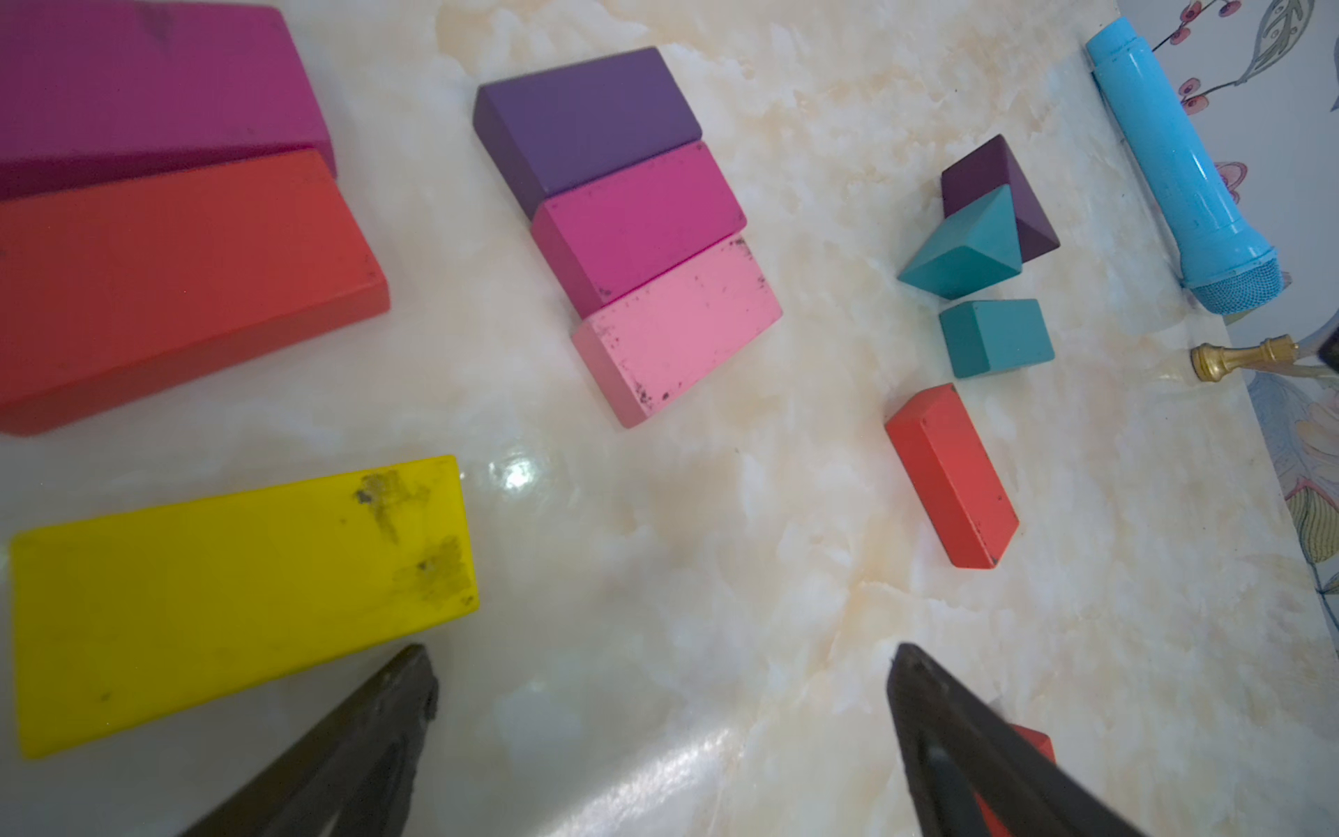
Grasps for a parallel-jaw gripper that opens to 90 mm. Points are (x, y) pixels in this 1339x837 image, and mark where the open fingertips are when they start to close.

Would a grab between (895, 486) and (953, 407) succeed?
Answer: Yes

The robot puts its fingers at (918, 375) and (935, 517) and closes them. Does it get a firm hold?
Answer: No

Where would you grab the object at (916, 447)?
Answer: [[886, 518], [999, 465]]

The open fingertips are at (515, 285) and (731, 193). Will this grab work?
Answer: Yes

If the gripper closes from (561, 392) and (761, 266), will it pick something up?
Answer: Yes

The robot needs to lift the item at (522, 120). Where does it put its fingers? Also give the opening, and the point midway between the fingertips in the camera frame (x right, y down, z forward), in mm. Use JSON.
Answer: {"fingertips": [[522, 310], [757, 252]], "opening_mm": 84, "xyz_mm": [-2, -36, 140]}

